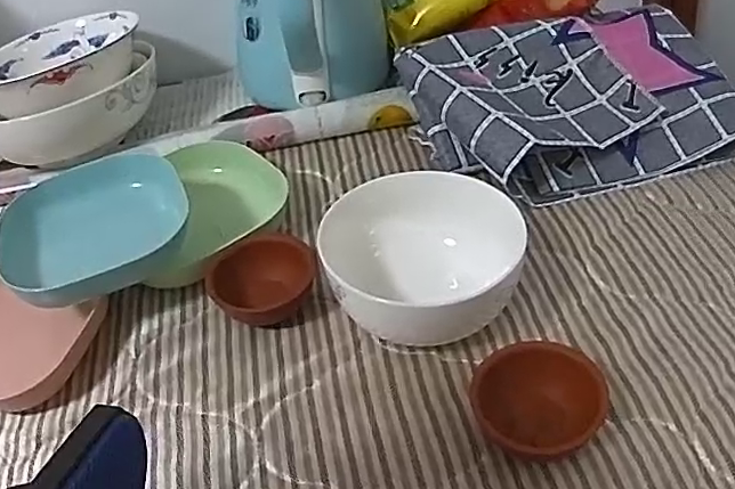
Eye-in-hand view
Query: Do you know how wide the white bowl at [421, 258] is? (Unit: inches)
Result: Around 4.7 inches across.
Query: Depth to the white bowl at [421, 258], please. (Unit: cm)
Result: About 45.2 centimeters from the camera.
